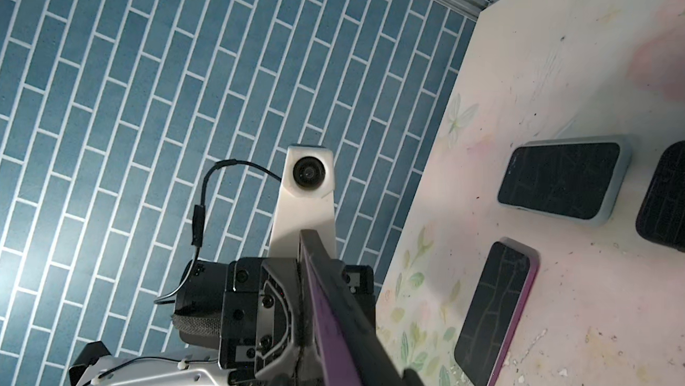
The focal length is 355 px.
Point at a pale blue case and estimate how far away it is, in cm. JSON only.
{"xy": [563, 177], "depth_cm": 36.0}
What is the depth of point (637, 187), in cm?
29.7
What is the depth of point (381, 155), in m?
0.755
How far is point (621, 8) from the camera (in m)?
0.374
